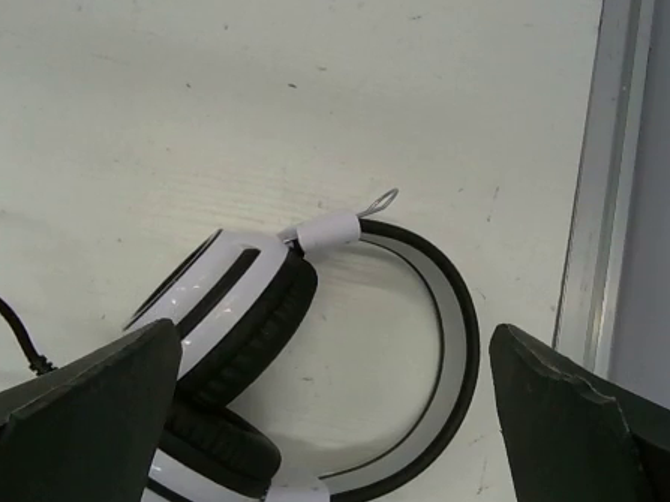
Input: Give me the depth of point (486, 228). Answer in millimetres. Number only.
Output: 366
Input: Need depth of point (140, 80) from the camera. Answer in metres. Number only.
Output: 0.345
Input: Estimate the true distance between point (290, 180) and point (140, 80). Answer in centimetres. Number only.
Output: 10.3
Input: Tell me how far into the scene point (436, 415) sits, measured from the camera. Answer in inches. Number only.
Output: 13.7
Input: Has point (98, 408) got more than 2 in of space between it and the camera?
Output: yes
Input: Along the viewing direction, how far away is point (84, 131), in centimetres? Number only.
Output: 33.7
